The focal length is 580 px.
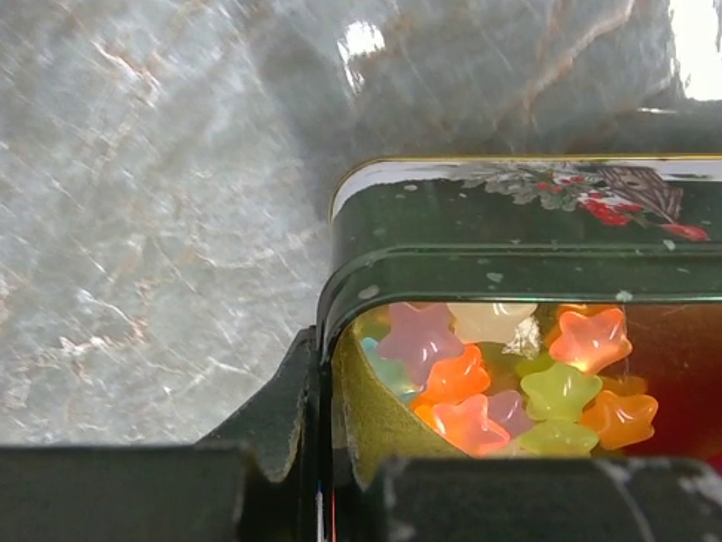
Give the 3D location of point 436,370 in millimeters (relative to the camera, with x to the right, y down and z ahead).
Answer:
(19, 26, 152)

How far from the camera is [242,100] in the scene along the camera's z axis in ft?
0.539

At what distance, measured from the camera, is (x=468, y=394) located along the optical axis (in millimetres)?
157

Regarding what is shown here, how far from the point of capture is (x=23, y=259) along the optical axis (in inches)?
7.88

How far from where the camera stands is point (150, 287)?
199mm

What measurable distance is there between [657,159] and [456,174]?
0.056 meters

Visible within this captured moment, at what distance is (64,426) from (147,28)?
6.57 inches

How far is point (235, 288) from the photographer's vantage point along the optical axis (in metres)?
0.194

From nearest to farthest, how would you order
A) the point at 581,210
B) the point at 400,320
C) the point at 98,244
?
the point at 581,210, the point at 400,320, the point at 98,244

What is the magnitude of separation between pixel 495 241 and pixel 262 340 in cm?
11.2

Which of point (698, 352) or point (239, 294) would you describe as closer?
point (698, 352)

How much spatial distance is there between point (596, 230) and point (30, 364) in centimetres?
21.1

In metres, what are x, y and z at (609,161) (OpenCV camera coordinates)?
(0.066, -0.029, 0.158)

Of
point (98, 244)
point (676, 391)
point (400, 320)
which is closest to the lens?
point (400, 320)

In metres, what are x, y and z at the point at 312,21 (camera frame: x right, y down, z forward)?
(-0.013, -0.066, 0.152)

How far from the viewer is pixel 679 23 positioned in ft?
0.467

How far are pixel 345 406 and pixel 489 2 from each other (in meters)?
0.108

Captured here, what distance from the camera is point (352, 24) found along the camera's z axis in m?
0.152

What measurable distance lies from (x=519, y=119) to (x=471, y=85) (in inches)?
0.62

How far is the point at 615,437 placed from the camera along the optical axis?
6.66 inches

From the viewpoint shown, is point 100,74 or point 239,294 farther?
point 239,294

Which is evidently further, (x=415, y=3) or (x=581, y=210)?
(x=415, y=3)

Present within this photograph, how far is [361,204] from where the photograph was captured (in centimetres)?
13.5
